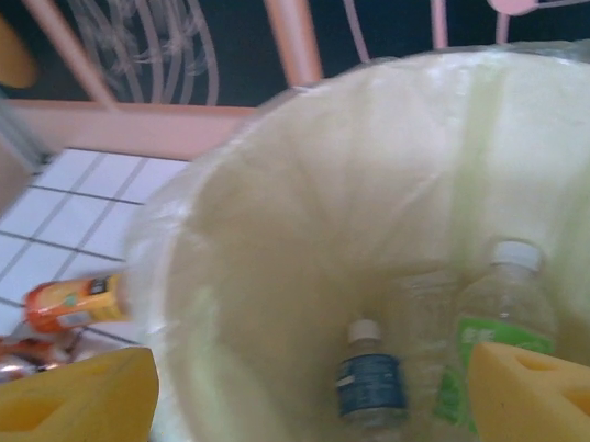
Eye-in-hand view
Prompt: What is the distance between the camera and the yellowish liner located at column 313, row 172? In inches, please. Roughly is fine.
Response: About 11 inches.

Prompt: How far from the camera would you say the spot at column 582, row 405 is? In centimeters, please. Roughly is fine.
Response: About 7 centimeters.

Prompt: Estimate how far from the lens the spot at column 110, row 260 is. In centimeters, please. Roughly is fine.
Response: About 62 centimeters.

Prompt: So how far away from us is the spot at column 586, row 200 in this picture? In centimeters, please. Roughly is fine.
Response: About 26 centimeters.

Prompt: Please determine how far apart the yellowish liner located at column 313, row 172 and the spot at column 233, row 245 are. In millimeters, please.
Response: About 75 millimeters.

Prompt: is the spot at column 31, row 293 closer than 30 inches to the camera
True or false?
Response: True.

